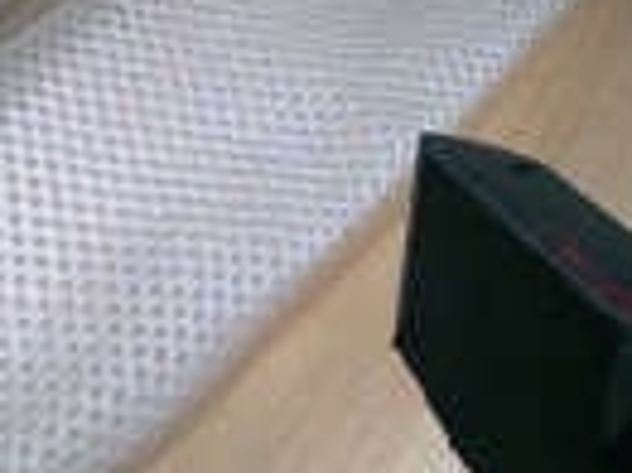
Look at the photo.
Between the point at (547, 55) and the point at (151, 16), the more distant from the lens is the point at (547, 55).
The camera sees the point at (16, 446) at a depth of 6.6 inches.
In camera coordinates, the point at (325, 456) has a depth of 7.6 inches.
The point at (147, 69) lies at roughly 8.4 inches from the camera.
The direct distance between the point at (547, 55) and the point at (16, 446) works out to 6.1 inches.
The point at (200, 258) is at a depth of 7.7 inches.
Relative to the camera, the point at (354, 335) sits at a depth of 8.1 inches.
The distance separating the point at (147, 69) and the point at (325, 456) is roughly 3.3 inches.
